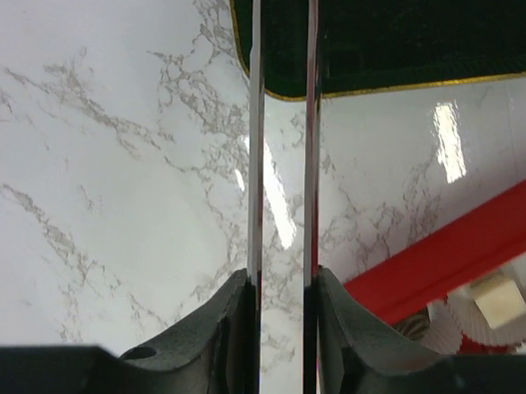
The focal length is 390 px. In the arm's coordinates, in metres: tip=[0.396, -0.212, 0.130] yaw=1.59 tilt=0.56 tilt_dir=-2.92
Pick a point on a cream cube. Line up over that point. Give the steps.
Cream cube: at (496, 295)
Spot straight below the gripper: (306, 196)
Gap right in the image ≈ 0.125 m
Gap up in the image ≈ -0.058 m
Image right, in the arm's axes = (cos(yaw), sin(yaw)) = (cos(1.59), sin(1.59)) = (-0.019, 1.000)
Image up, in the arm's axes = (-sin(yaw), cos(yaw)) = (-1.000, -0.019)
Move = gap right × image right + gap up × image up = 0.125 × (-0.019, 1.000) + (-0.058) × (-1.000, -0.019) = (0.056, 0.126) m
New position = tip + move = (0.396, -0.212) + (0.056, 0.126) = (0.452, -0.086) m
Length of the move = √(0.056² + 0.126²) = 0.138 m
Lined up to begin with (within 0.02 m)? 0.138 ≥ 0.02, so no
